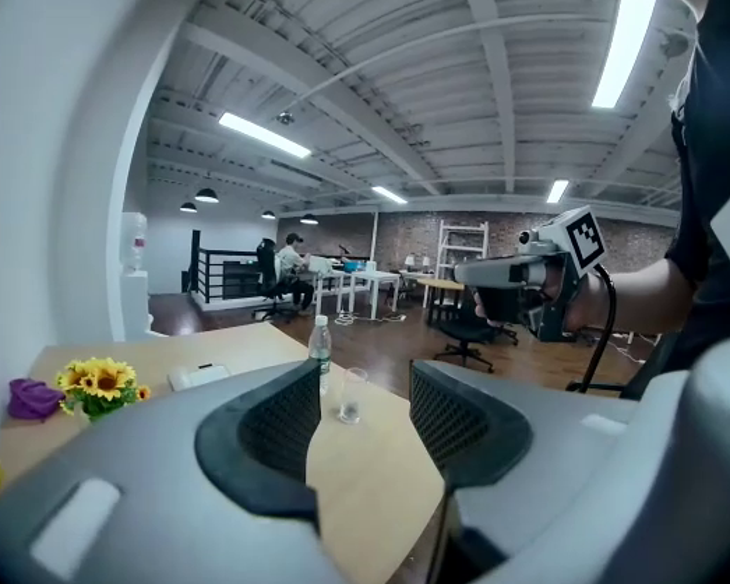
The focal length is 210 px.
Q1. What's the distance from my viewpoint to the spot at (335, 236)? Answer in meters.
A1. 5.835

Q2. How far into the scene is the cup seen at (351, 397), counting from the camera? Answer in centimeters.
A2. 49.7

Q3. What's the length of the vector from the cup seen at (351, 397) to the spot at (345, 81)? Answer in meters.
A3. 2.766

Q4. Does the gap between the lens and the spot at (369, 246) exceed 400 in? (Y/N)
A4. N

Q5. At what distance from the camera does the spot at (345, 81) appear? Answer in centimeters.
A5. 161.8

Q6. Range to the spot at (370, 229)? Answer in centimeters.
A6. 554.0

